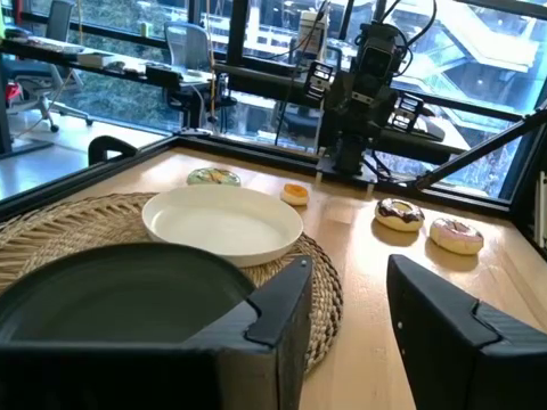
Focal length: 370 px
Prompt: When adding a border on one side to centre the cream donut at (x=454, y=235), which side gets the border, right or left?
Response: right

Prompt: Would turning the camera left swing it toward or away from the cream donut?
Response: away from

